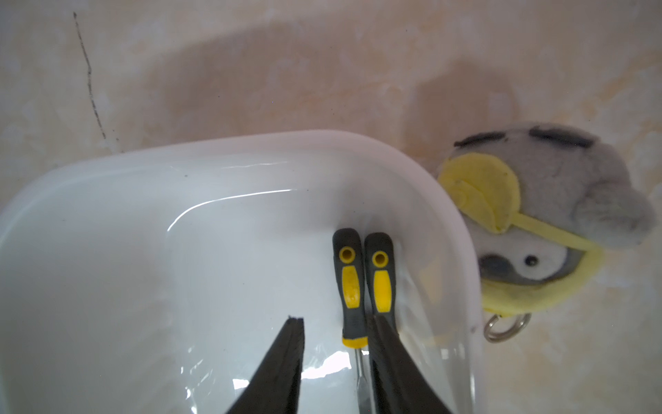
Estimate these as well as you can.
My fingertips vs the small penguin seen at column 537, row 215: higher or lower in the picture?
lower

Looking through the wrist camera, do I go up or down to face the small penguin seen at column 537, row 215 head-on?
up

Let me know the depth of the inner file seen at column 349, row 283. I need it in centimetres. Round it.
12

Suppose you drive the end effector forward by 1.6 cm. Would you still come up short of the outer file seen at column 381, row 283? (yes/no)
yes

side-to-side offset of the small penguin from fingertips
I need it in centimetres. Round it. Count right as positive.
+7

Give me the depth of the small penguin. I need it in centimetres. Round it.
8

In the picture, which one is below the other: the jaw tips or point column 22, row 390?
point column 22, row 390

